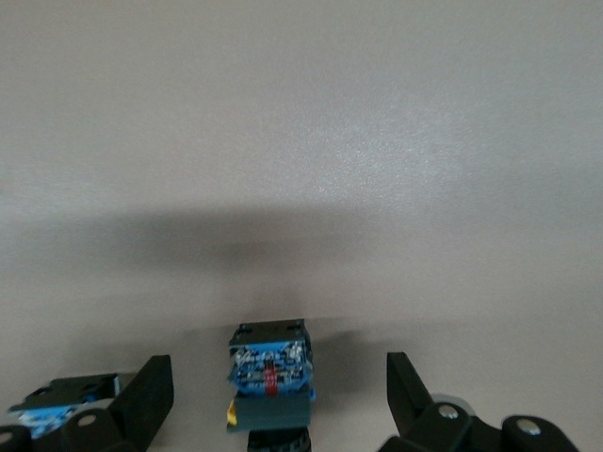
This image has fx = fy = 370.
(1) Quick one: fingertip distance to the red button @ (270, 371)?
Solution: My estimate: 1.6 cm.
